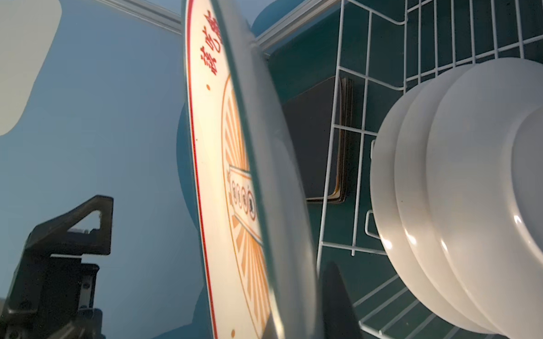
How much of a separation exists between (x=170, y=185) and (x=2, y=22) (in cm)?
48.3

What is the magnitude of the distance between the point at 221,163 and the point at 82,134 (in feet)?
2.30

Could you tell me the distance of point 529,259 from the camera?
0.617ft

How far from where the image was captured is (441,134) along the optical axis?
8.08 inches

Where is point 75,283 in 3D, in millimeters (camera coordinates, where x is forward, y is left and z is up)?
(311, 168, -88)

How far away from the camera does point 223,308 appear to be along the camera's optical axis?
0.691 feet

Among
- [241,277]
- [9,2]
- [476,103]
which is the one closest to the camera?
[241,277]

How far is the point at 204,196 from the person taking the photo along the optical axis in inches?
8.43

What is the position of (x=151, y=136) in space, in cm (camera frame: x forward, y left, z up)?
(81.6, 30.0, 8.6)

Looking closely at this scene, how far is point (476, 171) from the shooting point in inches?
7.64

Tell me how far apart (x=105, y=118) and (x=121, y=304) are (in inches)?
15.63

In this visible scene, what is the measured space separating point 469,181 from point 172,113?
0.77 meters

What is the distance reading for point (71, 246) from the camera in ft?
0.97

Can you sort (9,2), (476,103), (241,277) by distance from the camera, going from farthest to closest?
(9,2) > (476,103) > (241,277)

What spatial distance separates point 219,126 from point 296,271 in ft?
0.35

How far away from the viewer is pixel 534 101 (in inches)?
7.90

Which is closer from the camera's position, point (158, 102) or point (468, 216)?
point (468, 216)

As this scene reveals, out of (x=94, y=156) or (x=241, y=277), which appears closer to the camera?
(x=241, y=277)

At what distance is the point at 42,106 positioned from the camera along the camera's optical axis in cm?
70.8

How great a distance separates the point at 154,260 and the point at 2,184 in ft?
1.12

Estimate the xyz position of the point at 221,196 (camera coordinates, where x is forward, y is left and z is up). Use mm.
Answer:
(187, 27, -13)

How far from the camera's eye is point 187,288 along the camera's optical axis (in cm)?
87.1

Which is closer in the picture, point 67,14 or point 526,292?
point 526,292
